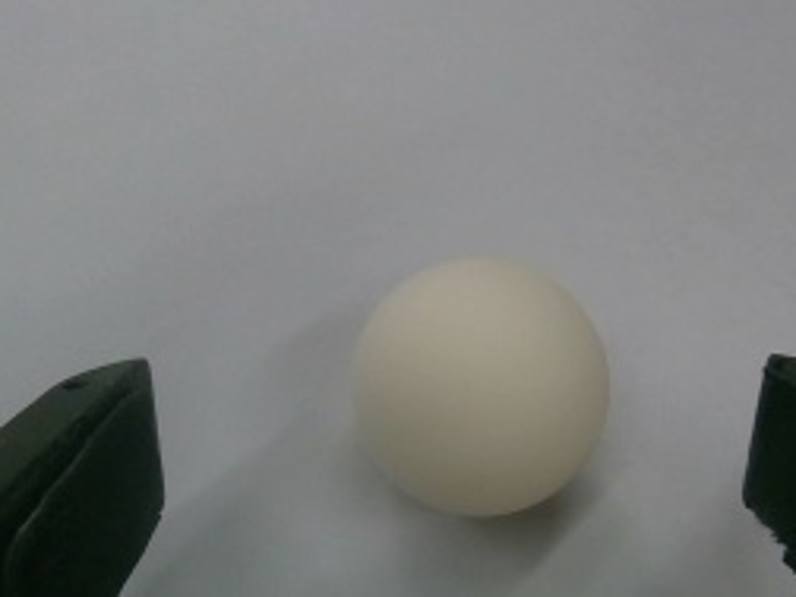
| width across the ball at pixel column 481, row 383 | 3.5 centimeters |
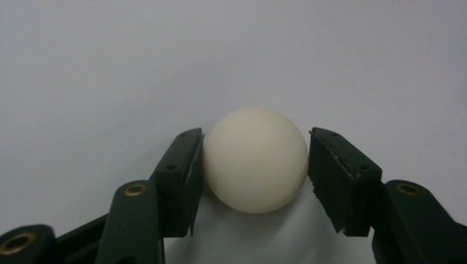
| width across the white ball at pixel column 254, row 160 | 3.4 centimeters |
